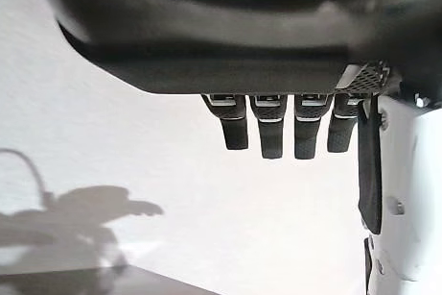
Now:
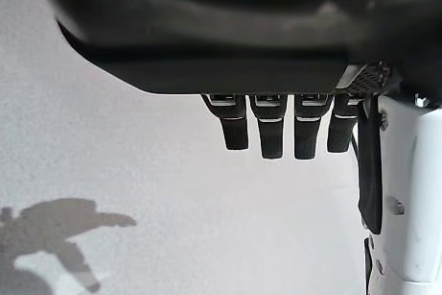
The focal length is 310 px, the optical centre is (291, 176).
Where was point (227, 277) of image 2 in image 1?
[266, 244]
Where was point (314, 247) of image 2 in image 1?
[348, 214]
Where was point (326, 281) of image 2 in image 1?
[361, 247]
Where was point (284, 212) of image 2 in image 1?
[316, 181]
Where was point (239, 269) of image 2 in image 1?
[276, 237]
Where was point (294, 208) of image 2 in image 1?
[326, 177]
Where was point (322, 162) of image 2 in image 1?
hidden
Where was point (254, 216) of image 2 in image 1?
[288, 186]
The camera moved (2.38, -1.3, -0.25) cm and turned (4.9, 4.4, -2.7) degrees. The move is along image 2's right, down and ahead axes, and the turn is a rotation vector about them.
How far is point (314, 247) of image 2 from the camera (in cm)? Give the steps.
Match in image 1: (348, 214)
Lens distortion: small
With the camera's turn undone = (348, 214) rotated by (-4.9, -4.4, 2.7) degrees = (322, 243)
Shift in x = 322 - 314 = 8 px, too small to triangulate
Depth ≈ 104.5 cm
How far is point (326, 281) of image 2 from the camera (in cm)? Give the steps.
Match in image 1: (361, 247)
Lens distortion: small
With the camera's turn undone = (361, 247) rotated by (-4.9, -4.4, 2.7) degrees = (334, 277)
Shift in x = 334 - 326 = 8 px, too small to triangulate
Depth ≈ 105.1 cm
